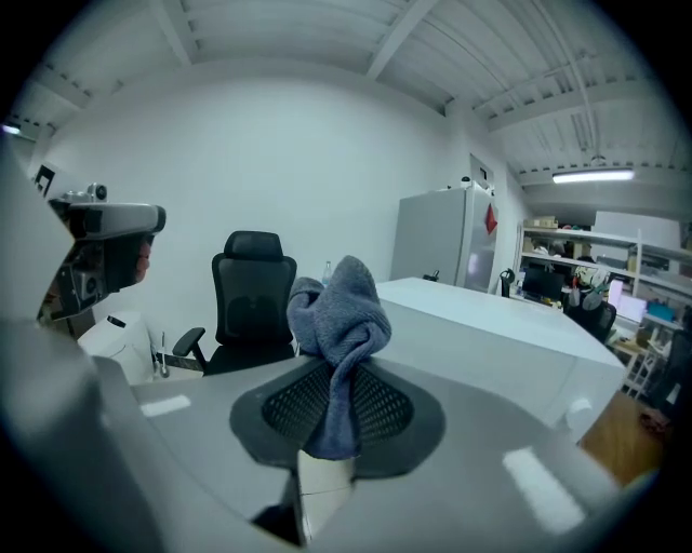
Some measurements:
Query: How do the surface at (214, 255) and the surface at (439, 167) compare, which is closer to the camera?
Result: surface at (214, 255)
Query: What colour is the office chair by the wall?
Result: Black
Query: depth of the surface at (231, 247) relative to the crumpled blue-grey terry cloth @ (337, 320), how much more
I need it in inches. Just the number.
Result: 29.4
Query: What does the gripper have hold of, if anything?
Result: A crumpled blue-grey cloth
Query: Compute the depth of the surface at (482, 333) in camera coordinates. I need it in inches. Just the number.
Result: 6.5
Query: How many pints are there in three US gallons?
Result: 24 pints
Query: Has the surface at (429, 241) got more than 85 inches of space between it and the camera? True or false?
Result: false
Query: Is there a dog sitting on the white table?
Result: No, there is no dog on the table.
